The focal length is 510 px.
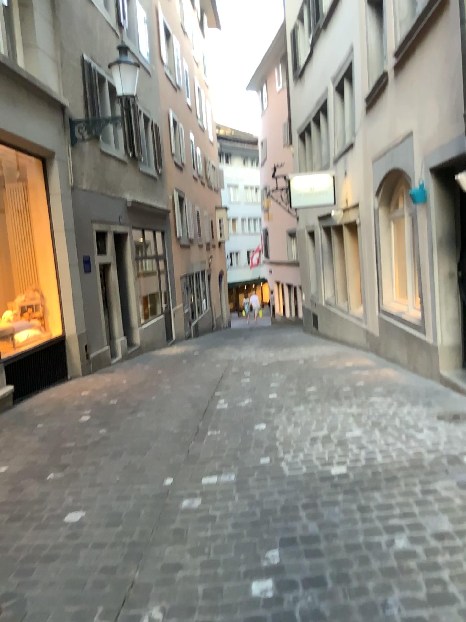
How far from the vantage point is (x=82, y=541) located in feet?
8.83

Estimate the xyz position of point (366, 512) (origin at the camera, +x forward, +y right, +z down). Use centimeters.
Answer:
(274, 72, 112)

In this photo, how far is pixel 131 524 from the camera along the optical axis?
2859 millimetres

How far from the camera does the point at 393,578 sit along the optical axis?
2.16 m

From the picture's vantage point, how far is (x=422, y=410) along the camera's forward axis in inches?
175

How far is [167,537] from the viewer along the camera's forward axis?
270 centimetres

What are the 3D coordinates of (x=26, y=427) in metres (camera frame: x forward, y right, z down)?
(4.99, -2.00, 1.20)

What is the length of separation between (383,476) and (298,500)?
597 millimetres

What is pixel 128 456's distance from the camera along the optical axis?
4020 millimetres

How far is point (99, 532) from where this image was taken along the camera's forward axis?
2789 millimetres

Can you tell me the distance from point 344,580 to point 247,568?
44 centimetres

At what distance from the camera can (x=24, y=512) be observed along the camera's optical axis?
3.06 meters

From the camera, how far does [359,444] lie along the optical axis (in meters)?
3.78

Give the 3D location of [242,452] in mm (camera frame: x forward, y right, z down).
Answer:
(3934, 83, 1134)

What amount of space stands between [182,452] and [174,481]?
23.7 inches
